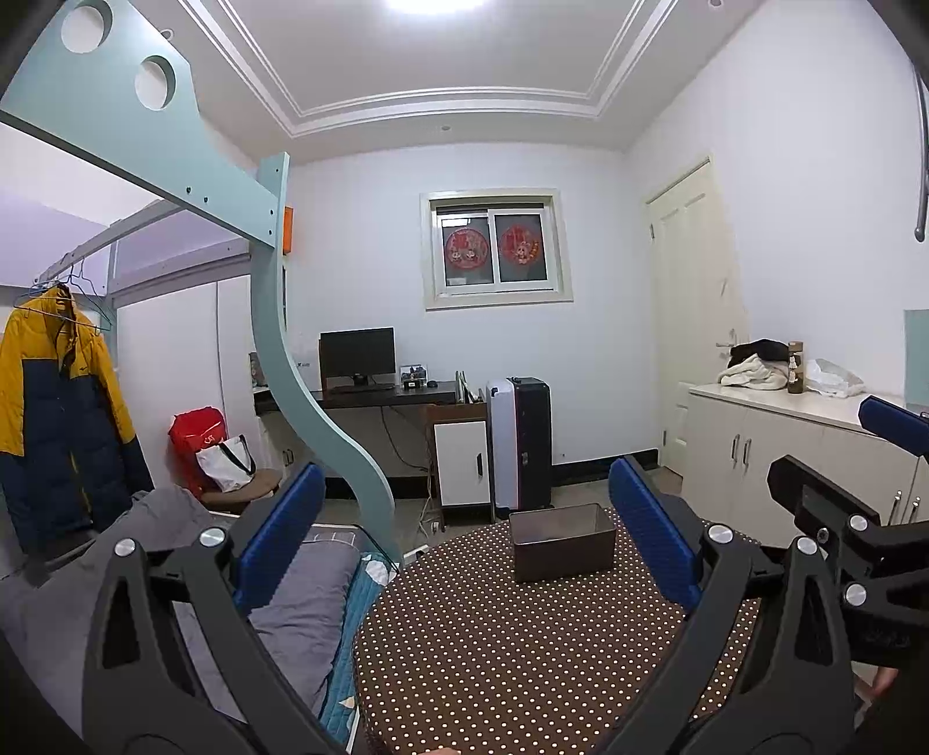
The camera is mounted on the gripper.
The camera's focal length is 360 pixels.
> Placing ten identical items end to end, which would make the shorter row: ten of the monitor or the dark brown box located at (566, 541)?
The dark brown box
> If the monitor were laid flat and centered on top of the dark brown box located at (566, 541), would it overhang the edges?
Yes
